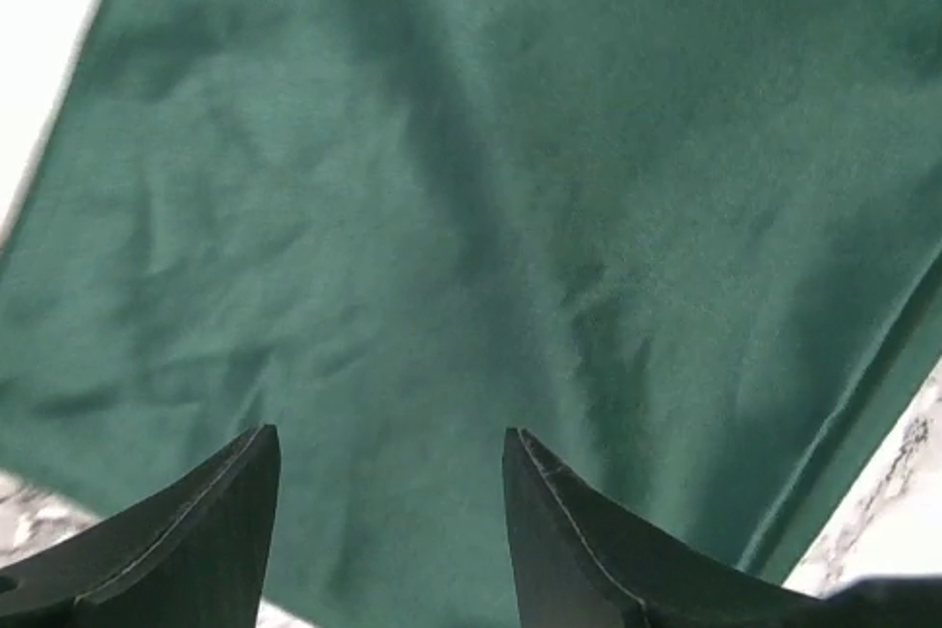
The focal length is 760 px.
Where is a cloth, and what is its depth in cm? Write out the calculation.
Position in the image: (638, 167)
Edge pixels: (92, 27), (891, 421)
Size in pixels = sqrt((891 - 92)^2 + (421 - 27)^2) = 891 px
Physical size ≈ 26.0 cm
Distance = focal length * physical size / size in pixels = 760 * 26.0 / 891 = 22.2 cm
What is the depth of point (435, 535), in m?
0.24
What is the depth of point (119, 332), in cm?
23.3
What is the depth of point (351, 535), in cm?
23.9
